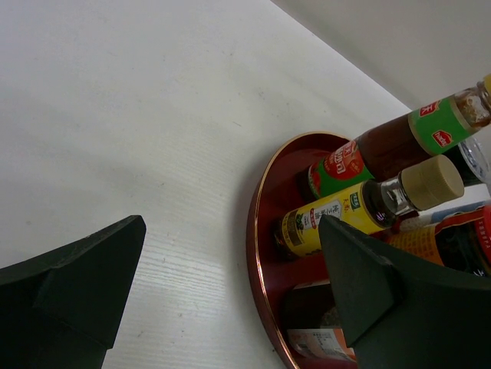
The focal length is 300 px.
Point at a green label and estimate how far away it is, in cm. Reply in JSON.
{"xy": [439, 126], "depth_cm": 22.2}
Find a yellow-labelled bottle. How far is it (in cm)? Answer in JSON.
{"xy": [370, 205], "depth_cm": 20.5}
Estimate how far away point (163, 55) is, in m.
0.299
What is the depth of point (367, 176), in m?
0.267
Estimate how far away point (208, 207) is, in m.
0.261
